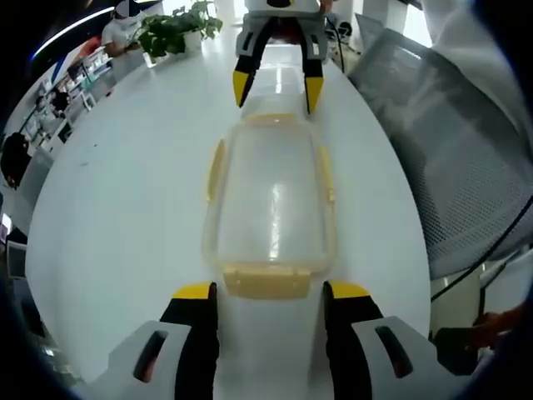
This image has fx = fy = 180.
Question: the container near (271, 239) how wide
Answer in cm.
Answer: 11.8

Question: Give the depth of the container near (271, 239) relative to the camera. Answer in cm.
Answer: 14.4

